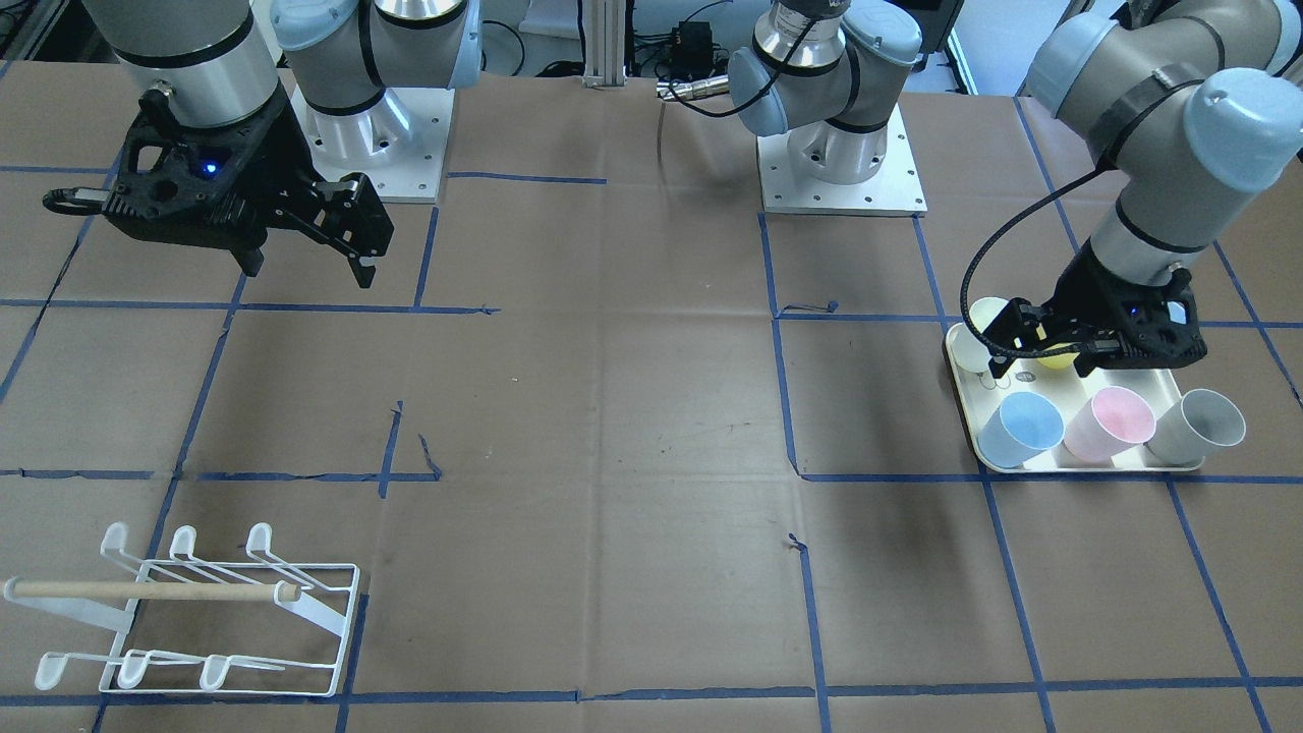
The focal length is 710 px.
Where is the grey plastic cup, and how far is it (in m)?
(1201, 419), 0.881 m
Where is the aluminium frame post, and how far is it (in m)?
(604, 20), 1.088 m
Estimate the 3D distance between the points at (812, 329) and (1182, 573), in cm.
51.9
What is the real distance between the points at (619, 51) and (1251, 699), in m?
1.175
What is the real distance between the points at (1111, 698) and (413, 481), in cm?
80.9
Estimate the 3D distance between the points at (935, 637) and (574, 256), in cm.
66.6
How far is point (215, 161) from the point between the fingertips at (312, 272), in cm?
15.3
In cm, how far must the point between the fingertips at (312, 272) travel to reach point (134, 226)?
17.4
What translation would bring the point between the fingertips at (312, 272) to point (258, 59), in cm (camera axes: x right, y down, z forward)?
5.0, -9.9, -16.9
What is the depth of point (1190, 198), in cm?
51.0
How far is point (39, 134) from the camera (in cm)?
108.8
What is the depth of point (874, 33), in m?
0.914
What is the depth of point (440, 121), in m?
1.126
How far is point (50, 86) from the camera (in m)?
1.147
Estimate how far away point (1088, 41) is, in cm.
55.0
